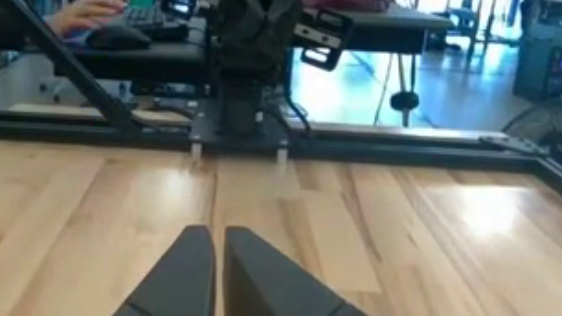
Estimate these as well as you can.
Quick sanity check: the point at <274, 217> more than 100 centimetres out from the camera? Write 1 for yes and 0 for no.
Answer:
0
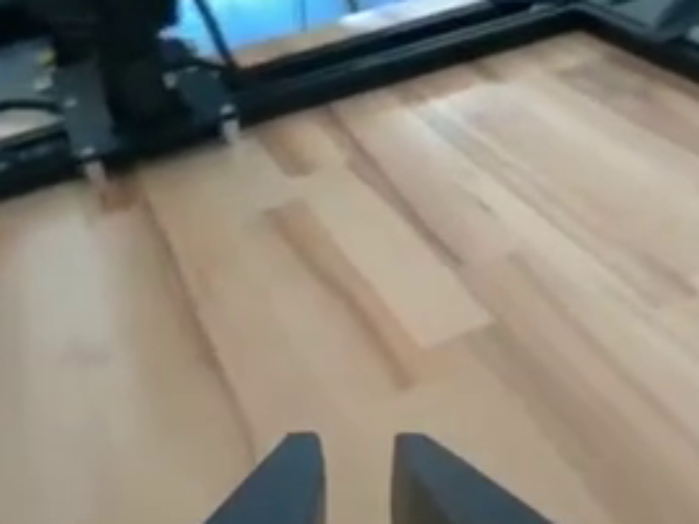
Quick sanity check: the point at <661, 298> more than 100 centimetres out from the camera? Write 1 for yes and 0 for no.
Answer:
0
